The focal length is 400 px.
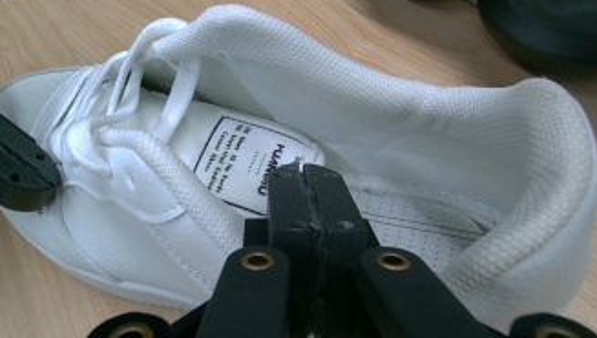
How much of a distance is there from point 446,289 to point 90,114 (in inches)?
5.63

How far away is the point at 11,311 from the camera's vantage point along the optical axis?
0.644 feet

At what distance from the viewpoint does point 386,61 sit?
0.762 ft

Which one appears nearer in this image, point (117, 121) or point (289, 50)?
point (289, 50)

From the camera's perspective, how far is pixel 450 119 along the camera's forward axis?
0.117m

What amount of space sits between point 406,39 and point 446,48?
23 millimetres

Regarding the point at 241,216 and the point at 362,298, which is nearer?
the point at 362,298

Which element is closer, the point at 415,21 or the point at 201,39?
the point at 201,39

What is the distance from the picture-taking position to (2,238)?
0.222 m

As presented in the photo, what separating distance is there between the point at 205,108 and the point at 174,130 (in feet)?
0.056

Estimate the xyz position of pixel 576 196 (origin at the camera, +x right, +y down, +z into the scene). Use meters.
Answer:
(0.058, 0.006, 0.088)

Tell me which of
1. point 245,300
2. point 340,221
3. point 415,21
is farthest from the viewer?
point 415,21

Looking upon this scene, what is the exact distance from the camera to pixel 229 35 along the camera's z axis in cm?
11.8

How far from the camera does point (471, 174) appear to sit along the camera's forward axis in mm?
137

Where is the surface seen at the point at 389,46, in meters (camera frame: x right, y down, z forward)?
(0.053, -0.071, 0.237)

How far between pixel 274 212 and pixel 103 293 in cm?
15.0

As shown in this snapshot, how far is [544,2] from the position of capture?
18.0 centimetres

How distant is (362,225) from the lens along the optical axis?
80mm

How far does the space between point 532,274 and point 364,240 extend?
0.039m

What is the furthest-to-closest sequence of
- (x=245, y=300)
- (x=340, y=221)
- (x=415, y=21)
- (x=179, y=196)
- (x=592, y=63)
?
(x=415, y=21) > (x=592, y=63) > (x=179, y=196) > (x=340, y=221) > (x=245, y=300)

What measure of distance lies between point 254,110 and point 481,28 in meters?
0.153

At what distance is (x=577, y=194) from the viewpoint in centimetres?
8.8

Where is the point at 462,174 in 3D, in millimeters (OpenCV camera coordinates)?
(56, 2, 140)
